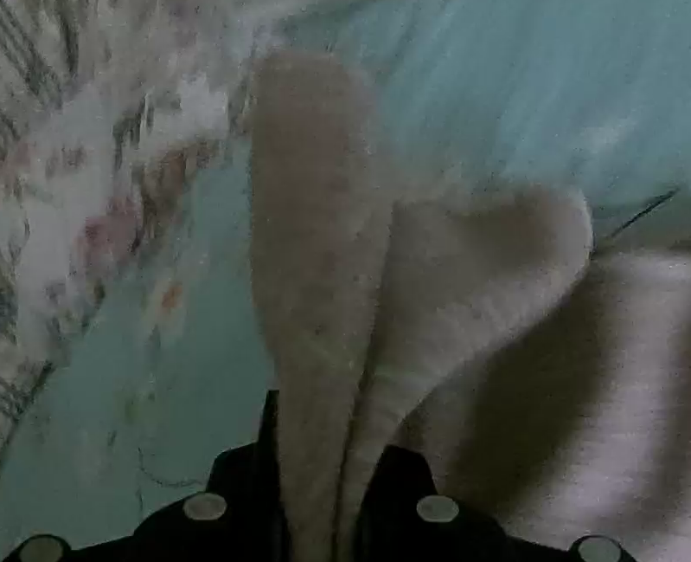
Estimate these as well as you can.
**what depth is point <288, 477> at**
about 9.0 centimeters

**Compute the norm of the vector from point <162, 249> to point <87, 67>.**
about 28.0 centimeters

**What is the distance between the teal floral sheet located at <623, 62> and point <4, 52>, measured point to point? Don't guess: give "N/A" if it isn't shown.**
about 63.8 centimeters

